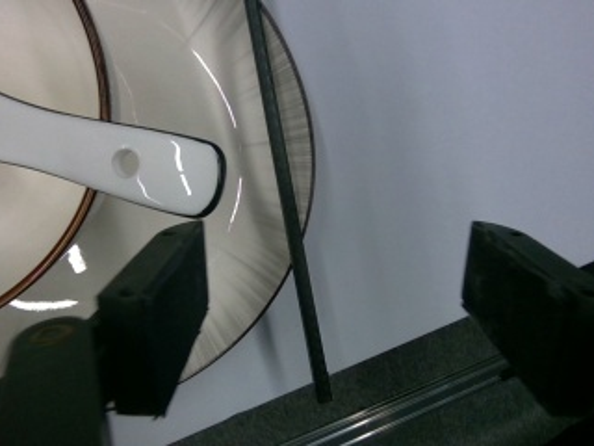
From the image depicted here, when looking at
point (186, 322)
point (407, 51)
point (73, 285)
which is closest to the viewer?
point (186, 322)

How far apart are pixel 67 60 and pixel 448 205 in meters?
0.176

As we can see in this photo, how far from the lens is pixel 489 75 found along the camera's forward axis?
0.653 ft

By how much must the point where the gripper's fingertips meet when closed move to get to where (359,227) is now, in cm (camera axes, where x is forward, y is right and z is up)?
(8.3, 2.0, 0.4)

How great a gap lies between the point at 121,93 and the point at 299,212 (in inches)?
3.18

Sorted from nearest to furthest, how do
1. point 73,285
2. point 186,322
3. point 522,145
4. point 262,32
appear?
point 186,322
point 262,32
point 73,285
point 522,145

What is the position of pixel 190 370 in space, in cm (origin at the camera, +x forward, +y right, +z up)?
(16.1, -4.2, -5.9)

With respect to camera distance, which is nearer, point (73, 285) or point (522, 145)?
point (73, 285)

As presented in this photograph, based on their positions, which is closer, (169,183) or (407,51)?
(169,183)

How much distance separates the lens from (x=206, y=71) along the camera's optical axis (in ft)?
0.513

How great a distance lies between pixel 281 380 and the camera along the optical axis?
19.9cm

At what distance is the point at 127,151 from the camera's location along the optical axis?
87 mm

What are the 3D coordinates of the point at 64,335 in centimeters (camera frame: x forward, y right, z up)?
(6.4, -3.7, -1.8)

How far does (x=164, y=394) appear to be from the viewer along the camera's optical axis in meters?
0.072

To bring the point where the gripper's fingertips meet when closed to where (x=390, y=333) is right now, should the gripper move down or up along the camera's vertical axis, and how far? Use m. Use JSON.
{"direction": "down", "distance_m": 0.051}

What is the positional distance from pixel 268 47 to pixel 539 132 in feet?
0.515

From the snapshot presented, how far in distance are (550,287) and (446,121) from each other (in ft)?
0.472

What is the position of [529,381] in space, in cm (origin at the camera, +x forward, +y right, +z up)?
(7.5, 4.4, -3.0)

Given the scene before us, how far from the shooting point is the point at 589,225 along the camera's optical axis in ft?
0.762

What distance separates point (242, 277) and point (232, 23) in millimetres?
97

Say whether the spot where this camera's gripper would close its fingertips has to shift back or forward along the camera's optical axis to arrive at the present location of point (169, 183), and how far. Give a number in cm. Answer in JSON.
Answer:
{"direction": "back", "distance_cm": 2.5}

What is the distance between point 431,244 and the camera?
0.680 feet

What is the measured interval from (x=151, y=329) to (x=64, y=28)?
0.397ft

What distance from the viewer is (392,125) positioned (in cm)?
19.1

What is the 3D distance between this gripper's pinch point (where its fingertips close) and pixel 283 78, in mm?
68

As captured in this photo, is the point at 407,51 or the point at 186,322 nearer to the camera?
the point at 186,322

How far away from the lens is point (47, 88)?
0.454 ft
